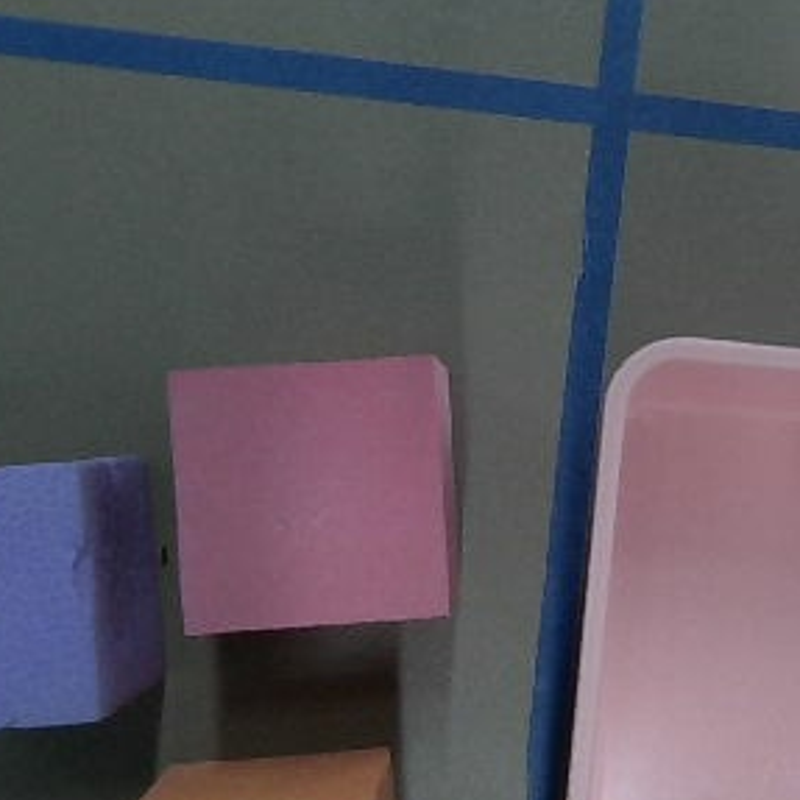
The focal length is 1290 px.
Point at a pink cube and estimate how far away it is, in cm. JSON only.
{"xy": [316, 483], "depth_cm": 28.9}
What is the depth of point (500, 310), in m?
0.349
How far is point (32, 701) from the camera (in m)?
0.286
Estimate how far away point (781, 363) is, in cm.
24.9
